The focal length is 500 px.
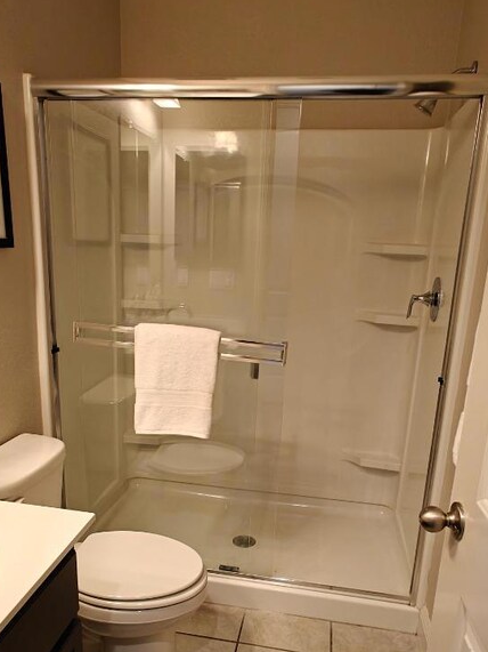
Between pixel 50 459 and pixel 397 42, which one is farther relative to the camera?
pixel 397 42

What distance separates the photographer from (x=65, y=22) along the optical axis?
1.96 m

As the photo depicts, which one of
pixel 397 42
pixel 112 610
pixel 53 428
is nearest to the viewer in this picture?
pixel 112 610

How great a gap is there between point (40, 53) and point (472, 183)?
1.48 m

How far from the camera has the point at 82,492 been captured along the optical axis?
2.16 m

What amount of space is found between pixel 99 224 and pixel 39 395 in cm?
77

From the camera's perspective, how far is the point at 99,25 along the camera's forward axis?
2.25 m

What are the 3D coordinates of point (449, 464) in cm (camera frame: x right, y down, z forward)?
(71, 48, 171)

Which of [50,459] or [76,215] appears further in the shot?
[76,215]

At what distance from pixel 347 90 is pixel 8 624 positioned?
5.24 feet

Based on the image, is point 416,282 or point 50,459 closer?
point 50,459

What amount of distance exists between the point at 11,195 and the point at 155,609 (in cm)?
135

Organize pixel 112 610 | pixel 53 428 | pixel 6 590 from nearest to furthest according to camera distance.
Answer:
pixel 6 590, pixel 112 610, pixel 53 428

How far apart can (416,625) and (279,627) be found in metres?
0.52

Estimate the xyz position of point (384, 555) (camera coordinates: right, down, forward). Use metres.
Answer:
(0.63, 1.03, 2.16)

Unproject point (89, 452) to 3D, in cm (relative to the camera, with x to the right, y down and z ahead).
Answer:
(-69, 57, 219)

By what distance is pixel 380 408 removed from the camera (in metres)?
2.57

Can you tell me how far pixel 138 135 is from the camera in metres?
2.09

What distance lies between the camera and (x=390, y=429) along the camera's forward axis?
8.43ft

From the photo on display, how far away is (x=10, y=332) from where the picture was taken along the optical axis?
5.49 ft

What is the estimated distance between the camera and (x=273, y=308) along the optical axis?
6.56 ft

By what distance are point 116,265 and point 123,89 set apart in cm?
72

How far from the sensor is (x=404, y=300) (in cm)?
251
